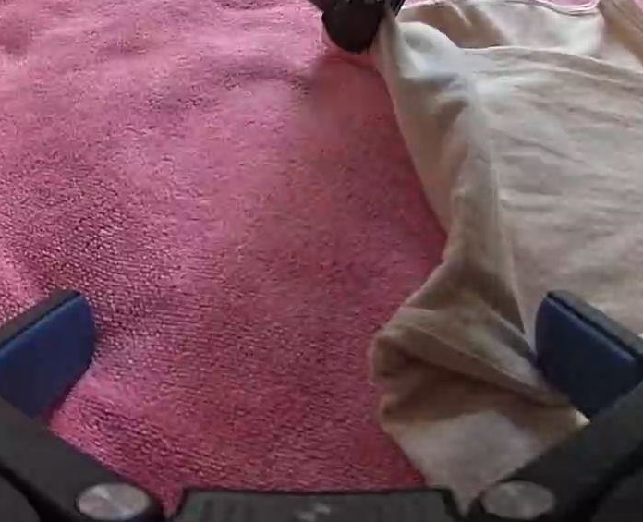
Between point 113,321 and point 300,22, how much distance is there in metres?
0.15

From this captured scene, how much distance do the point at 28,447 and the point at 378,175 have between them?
13.5cm

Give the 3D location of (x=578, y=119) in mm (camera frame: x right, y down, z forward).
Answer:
(83, -43, 208)

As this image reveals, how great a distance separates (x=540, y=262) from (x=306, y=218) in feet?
0.20

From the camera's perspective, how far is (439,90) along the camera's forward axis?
0.17 m

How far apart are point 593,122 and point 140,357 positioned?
156mm

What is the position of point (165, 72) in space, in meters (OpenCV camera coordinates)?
(-0.051, -0.061, 0.216)

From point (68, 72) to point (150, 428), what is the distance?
0.448 ft

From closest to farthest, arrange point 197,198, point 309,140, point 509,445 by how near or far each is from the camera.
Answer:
point 509,445 < point 197,198 < point 309,140

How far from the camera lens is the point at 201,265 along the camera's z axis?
15.9 cm

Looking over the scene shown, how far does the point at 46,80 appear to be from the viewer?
20.8 cm

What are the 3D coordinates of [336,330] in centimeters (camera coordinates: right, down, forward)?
(0.3, 1.5, 14.9)

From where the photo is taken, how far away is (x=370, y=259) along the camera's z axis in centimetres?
16.6

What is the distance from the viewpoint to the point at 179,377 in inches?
5.40

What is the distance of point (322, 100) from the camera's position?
0.21 meters

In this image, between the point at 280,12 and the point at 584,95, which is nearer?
the point at 584,95

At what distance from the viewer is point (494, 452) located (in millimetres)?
126

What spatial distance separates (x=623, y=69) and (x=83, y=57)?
193 millimetres

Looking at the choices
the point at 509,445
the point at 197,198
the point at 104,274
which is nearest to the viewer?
the point at 509,445

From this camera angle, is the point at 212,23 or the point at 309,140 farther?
the point at 212,23

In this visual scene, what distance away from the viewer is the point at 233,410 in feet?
0.44

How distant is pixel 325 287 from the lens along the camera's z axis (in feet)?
0.52
